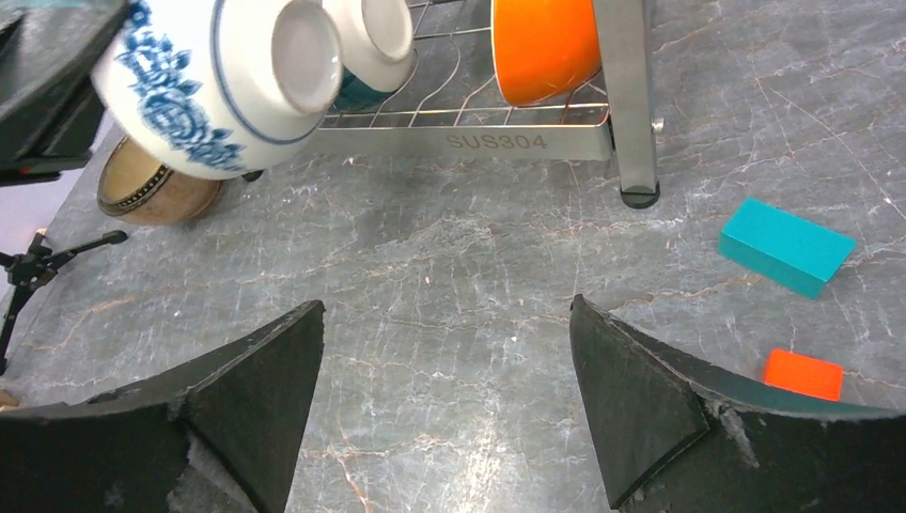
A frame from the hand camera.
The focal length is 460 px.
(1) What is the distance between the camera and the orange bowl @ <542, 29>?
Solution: Around 23.3 centimetres
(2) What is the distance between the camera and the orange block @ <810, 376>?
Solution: Around 19.6 centimetres
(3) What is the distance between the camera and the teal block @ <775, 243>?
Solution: Around 22.4 centimetres
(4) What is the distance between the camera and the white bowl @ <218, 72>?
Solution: Around 17.6 centimetres
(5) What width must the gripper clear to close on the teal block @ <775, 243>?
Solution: Around 3.2 centimetres
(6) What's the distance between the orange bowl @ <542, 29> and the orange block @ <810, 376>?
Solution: Around 20.2 centimetres
